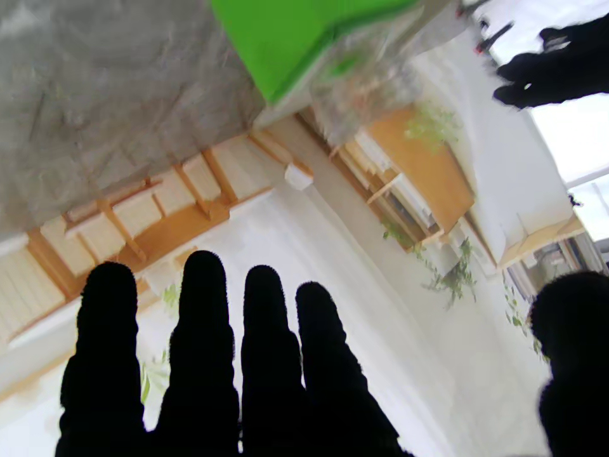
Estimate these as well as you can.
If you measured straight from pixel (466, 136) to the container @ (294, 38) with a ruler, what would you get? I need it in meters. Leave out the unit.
0.783
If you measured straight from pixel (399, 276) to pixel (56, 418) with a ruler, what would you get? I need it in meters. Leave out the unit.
0.524
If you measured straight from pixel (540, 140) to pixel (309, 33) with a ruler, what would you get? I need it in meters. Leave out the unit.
1.002
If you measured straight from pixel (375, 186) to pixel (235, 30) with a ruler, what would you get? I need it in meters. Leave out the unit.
0.522
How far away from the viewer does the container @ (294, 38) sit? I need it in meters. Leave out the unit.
0.137
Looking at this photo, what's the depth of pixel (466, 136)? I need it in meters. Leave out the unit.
0.812
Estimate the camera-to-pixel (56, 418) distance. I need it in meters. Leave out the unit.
0.399
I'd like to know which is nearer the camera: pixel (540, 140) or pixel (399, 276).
pixel (399, 276)
